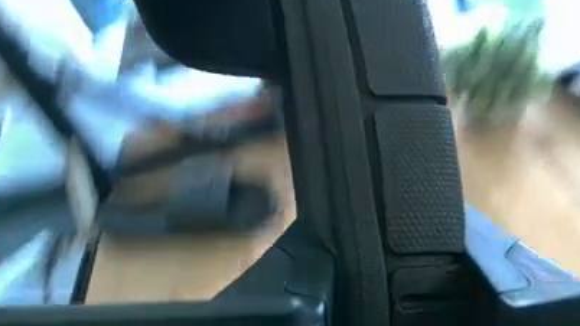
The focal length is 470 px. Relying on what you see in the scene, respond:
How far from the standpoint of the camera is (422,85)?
0.077 m

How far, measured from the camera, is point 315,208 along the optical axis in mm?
79

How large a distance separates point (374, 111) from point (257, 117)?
29.30 inches

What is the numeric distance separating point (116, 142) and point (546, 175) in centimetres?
69.7

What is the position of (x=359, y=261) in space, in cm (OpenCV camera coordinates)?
(1.1, 1.5, 7.2)

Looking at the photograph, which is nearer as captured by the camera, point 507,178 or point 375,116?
point 375,116

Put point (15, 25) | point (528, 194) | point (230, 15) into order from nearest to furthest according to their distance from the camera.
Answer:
1. point (230, 15)
2. point (528, 194)
3. point (15, 25)

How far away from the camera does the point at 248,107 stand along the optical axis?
0.849m

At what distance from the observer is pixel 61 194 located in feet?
2.751

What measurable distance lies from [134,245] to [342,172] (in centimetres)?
66.4

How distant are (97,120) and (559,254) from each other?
0.694 m

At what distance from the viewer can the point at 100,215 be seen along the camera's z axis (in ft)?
2.396

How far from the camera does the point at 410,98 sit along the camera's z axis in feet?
0.252

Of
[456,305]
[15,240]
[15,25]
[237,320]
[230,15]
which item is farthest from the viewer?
[15,240]

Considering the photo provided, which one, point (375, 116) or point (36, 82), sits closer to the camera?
point (375, 116)

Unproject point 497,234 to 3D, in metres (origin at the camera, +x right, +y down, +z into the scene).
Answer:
(0.035, 0.012, 0.076)

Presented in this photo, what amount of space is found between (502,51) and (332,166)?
1.918 ft

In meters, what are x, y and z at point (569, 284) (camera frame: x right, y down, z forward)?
(0.037, 0.016, 0.059)

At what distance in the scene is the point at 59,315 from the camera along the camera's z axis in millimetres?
37

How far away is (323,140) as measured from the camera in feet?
0.257

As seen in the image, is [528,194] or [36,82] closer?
[528,194]

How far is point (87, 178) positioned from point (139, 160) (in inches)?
3.45

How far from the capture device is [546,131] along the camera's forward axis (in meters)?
0.617
